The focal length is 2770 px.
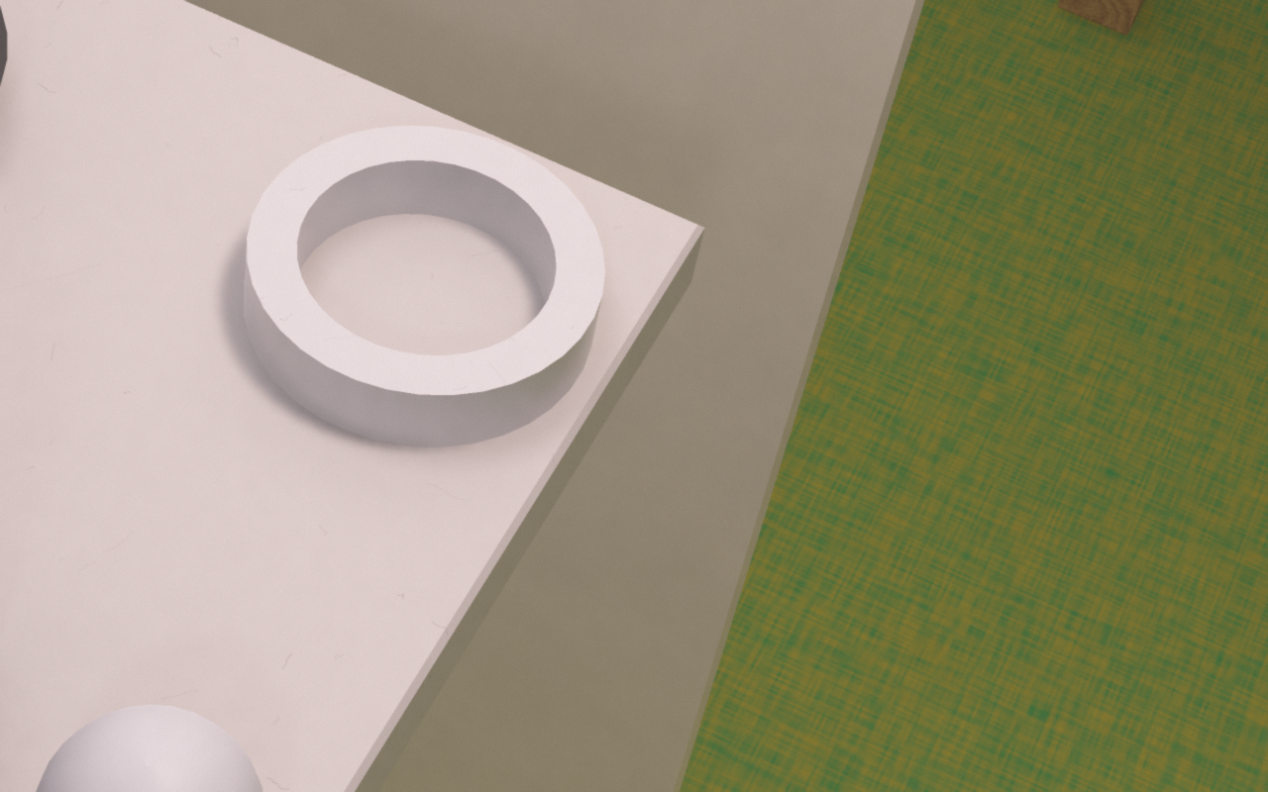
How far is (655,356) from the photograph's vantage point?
1.243 metres

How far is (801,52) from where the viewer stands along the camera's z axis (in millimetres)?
1081

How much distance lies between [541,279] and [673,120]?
0.311 metres

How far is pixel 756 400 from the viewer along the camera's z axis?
1235 millimetres

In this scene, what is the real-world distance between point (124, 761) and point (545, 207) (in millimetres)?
245

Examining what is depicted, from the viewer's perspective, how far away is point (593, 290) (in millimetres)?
811

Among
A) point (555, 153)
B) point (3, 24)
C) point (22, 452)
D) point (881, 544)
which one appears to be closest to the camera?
point (22, 452)

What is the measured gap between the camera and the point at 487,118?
1.181m

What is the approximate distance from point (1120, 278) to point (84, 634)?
140.8 cm

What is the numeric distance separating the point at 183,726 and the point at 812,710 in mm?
1130

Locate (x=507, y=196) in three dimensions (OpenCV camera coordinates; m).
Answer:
(-0.038, -0.060, 0.835)

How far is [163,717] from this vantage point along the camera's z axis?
66.7 centimetres

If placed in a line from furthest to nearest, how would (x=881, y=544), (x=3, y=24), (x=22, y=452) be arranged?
(x=881, y=544) → (x=3, y=24) → (x=22, y=452)

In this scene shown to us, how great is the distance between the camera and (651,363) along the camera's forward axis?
124.7 centimetres

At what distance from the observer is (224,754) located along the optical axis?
66.6 cm

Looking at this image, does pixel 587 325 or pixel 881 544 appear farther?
pixel 881 544

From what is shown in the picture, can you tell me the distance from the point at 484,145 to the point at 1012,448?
1.135m

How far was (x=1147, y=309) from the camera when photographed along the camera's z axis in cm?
203.1

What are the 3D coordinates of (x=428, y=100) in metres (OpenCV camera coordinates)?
(-0.088, -0.127, 1.189)

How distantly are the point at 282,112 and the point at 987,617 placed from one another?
3.442ft

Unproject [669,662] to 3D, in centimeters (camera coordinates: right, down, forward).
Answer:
(1.8, 13.5, 140.2)

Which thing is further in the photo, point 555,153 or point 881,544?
point 881,544
